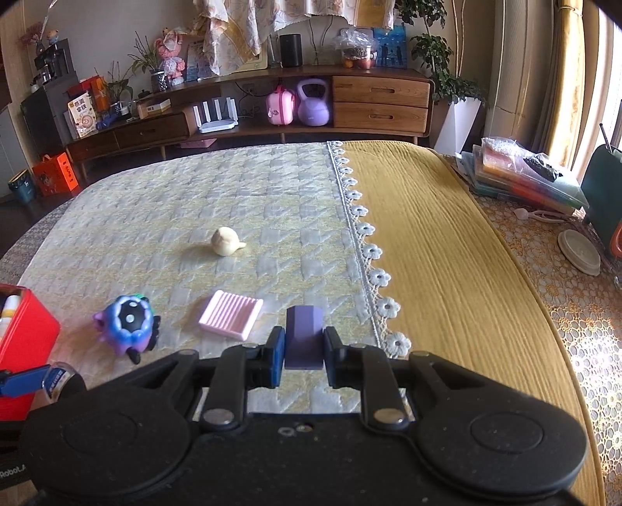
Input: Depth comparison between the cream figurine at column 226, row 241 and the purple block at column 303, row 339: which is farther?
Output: the cream figurine
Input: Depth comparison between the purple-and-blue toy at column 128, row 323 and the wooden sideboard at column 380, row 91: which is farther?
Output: the wooden sideboard
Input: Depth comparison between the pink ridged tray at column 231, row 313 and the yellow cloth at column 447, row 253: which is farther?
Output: the yellow cloth
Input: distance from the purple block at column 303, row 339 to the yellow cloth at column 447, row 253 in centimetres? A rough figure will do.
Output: 22 cm
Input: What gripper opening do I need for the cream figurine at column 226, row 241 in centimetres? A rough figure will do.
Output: 3 cm
